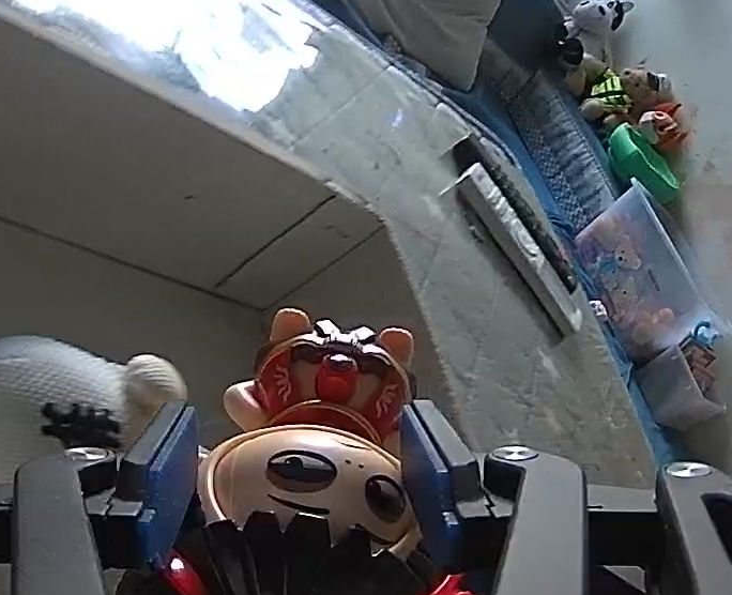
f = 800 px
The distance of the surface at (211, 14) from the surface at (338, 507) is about 14.4 inches.
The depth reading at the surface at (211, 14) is 17.3 inches.
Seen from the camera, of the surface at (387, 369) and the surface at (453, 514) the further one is the surface at (387, 369).
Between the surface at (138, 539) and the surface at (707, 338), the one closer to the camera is the surface at (138, 539).
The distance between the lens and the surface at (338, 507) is 5.9 inches.
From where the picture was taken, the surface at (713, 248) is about 82.9 inches away.
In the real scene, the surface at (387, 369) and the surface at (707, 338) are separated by 75.0 inches, point to point.
